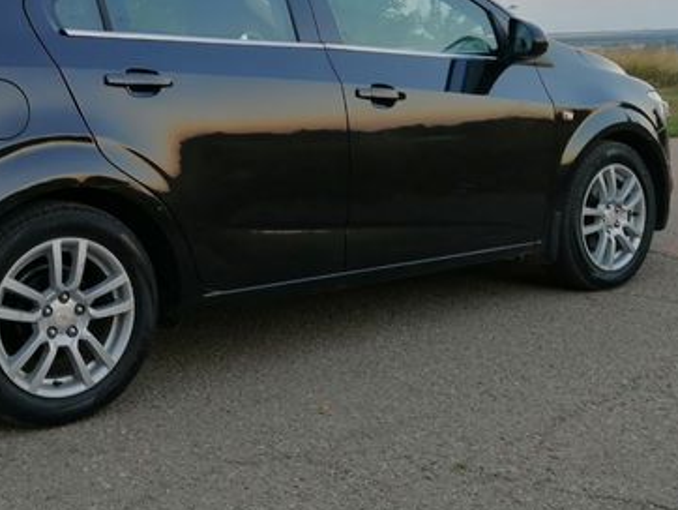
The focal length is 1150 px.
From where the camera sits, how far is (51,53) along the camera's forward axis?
363 cm

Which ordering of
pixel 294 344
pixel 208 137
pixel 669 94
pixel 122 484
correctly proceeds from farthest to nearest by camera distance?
pixel 669 94 → pixel 294 344 → pixel 208 137 → pixel 122 484

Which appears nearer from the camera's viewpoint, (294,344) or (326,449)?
(326,449)

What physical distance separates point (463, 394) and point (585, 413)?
0.42m

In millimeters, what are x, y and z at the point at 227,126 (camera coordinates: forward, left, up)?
(4026, 390, 450)

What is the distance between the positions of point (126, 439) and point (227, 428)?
33 centimetres

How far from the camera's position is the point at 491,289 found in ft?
18.7

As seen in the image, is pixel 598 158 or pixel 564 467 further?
pixel 598 158

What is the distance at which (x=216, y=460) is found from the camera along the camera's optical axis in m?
3.49

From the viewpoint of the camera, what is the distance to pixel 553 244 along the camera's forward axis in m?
5.45

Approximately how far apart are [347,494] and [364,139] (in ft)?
5.43

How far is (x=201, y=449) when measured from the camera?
3575 mm

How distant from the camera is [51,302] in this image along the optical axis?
362 cm

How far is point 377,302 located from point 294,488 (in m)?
2.22

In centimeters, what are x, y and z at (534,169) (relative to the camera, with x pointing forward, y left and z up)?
(525, -86, 38)

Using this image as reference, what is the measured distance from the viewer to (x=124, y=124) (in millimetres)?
3748

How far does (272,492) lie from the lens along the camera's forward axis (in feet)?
10.7

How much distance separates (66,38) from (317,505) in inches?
66.6

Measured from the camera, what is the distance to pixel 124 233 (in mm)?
3774

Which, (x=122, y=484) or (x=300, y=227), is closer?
(x=122, y=484)

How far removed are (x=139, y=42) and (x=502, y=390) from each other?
1760 millimetres

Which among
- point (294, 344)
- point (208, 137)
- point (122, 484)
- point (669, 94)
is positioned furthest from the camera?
point (669, 94)

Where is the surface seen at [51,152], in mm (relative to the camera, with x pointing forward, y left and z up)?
(3547, 901, 318)
